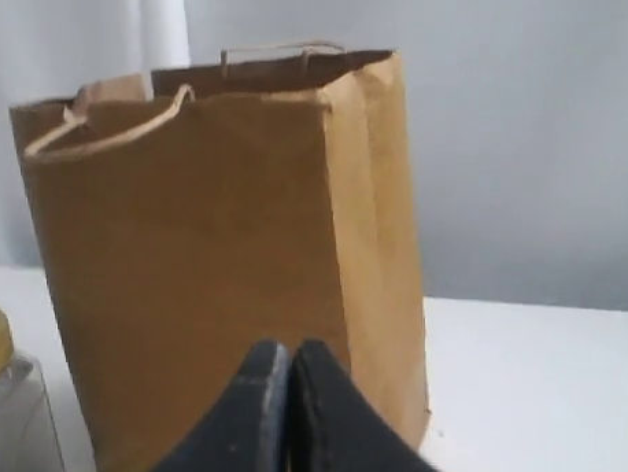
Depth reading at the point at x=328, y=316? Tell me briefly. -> The depth is 0.352 m.
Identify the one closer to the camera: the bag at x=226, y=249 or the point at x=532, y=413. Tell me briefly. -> Closer: the bag at x=226, y=249
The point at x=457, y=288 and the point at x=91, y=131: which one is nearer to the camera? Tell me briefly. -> That's the point at x=91, y=131.
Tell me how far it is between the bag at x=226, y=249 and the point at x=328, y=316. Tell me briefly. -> Just about 0.064 m.
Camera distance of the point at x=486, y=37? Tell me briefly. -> I'd estimate 0.730 m.
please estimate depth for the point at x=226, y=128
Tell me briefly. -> Approximately 0.327 m.
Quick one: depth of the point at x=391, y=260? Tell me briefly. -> Estimated at 0.415 m.
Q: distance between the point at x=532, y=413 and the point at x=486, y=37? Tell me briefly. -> I'd say 0.401 m.
